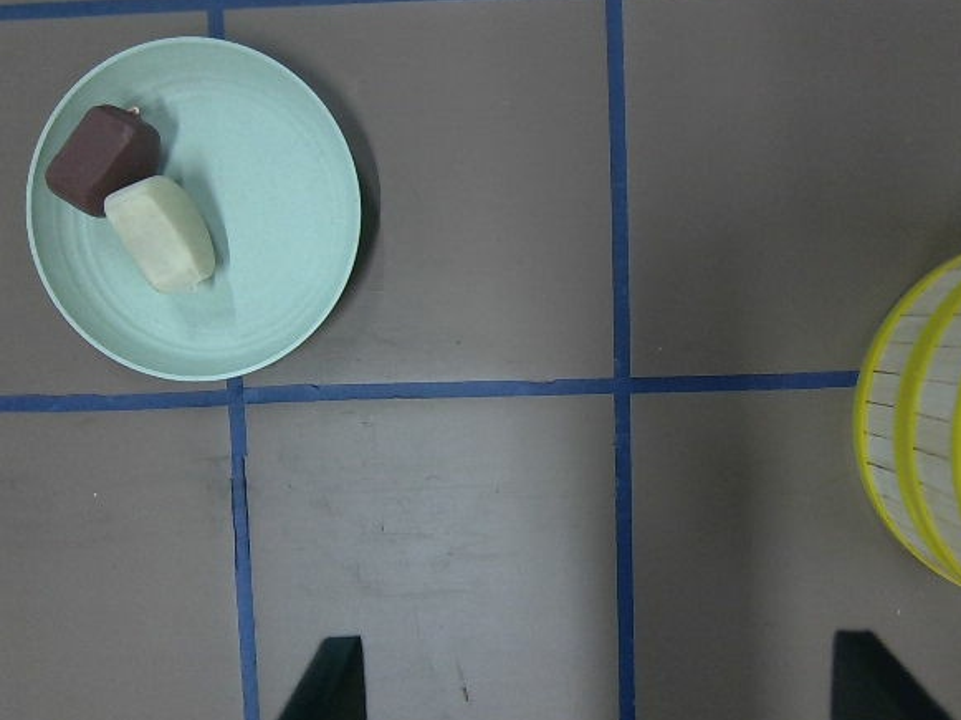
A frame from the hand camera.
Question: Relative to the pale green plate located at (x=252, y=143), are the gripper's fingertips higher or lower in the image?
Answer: Lower.

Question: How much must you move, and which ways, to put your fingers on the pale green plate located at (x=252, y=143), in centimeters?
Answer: Left 18.4 cm, up 16.7 cm and forward 32.5 cm.

